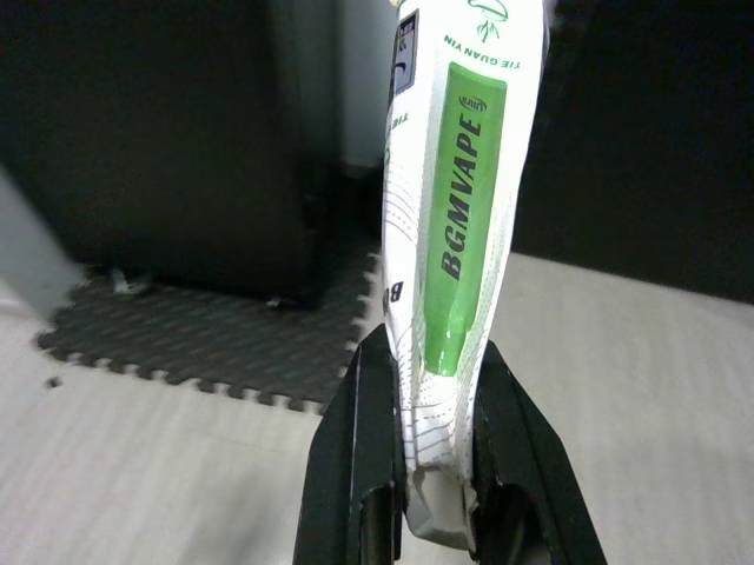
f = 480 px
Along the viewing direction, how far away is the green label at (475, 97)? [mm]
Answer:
85
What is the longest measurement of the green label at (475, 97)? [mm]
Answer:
53
